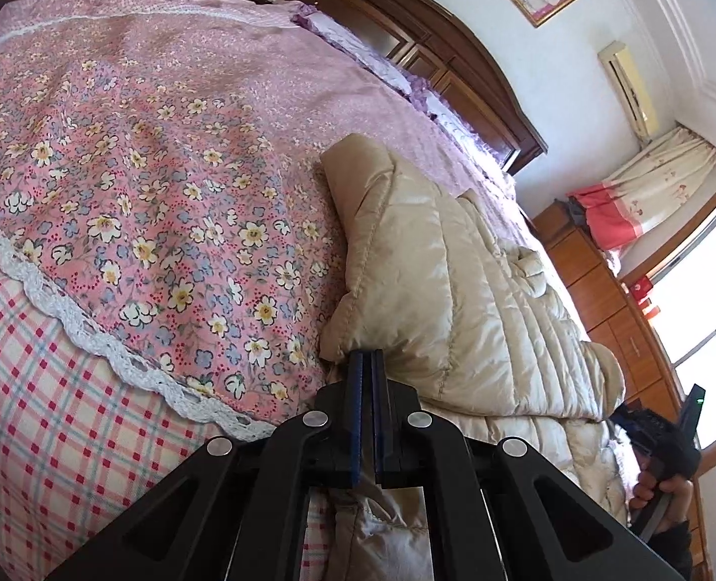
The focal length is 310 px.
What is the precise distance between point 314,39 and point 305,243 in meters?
1.004

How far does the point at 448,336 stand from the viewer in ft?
0.466

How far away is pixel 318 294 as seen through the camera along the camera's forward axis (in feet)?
0.478

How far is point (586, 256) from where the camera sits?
1.743m

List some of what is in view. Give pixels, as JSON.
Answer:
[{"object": "pink floral cover", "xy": [143, 175]}, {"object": "pink checked sheet", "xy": [43, 392]}, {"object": "bright window", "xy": [711, 296]}]

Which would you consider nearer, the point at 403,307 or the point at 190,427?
the point at 190,427

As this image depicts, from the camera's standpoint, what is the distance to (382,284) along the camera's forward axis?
0.139 metres

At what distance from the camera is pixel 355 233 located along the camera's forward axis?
0.158 m

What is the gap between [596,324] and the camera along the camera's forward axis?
1.511 m

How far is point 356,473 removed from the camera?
0.069 metres

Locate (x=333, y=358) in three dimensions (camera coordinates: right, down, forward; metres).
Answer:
(-0.011, 0.029, 0.127)

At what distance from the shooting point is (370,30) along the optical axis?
1.241 metres

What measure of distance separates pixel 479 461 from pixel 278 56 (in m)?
0.486

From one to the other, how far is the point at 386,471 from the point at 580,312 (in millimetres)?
2155

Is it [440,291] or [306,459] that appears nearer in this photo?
[306,459]

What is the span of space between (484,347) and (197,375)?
0.438 feet

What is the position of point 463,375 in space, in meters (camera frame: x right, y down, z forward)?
(0.051, 0.041, 0.139)

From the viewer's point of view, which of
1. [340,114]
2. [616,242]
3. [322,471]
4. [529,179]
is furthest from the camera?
[529,179]
